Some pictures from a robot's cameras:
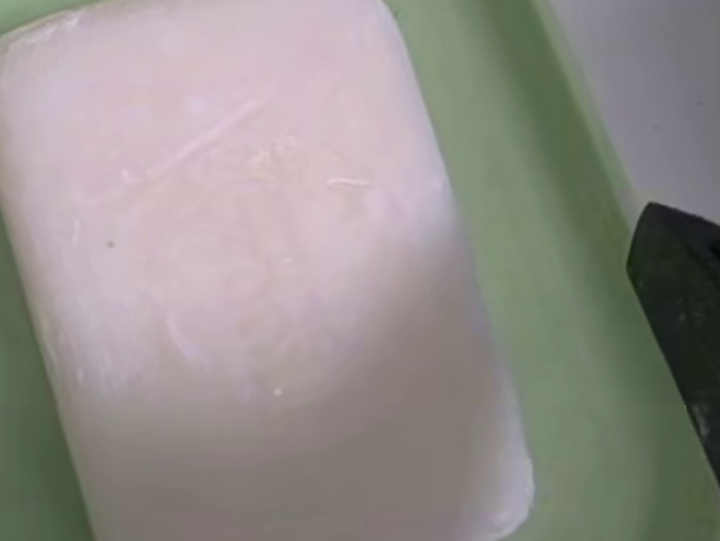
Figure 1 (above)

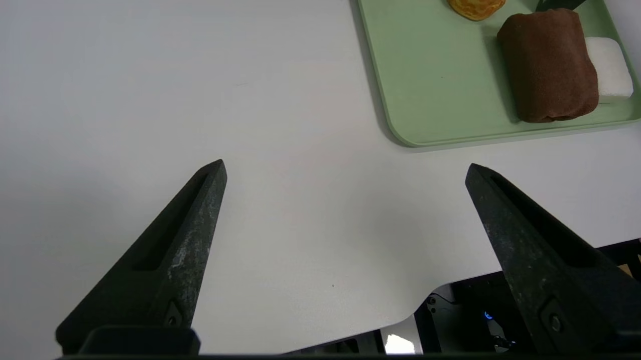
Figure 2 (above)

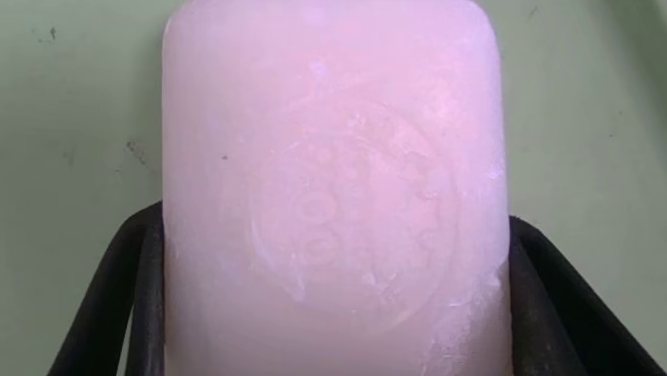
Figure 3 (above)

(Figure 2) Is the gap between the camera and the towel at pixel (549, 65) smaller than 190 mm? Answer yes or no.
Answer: No
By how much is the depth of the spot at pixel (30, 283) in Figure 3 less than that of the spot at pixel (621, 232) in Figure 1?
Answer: 54 mm
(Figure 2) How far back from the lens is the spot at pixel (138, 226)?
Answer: ~279 mm
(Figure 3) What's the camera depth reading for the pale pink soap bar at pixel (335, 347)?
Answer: ~110 mm
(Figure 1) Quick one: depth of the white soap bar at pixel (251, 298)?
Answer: ~142 mm
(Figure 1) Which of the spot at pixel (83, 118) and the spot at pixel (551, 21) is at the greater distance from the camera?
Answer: The spot at pixel (551, 21)
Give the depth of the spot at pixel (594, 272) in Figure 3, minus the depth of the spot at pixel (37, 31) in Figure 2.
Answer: -167 mm
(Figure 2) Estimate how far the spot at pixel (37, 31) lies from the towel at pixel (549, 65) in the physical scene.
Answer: ~527 mm
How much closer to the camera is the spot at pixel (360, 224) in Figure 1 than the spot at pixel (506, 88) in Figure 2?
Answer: 254 mm
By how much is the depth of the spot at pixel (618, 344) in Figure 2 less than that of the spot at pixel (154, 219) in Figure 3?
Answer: 55 mm
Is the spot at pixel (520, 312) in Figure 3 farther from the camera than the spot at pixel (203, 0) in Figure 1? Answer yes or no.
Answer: No
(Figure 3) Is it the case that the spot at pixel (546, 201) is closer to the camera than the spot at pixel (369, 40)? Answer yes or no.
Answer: No
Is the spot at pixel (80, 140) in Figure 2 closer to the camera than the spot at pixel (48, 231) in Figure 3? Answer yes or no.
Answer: No
